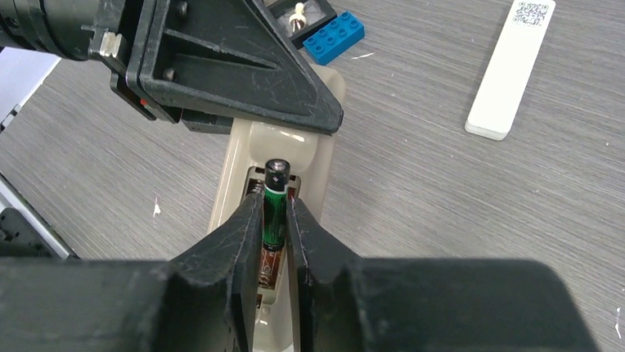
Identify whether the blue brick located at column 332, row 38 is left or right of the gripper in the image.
right
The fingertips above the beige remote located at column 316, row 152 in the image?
no
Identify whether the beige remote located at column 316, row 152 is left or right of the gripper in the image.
right
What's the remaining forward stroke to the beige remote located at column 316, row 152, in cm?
2.4 cm
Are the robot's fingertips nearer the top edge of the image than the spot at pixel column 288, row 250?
yes
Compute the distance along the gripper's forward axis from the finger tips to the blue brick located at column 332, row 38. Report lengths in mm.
280 mm
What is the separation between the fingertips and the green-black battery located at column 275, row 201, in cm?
1.1 cm
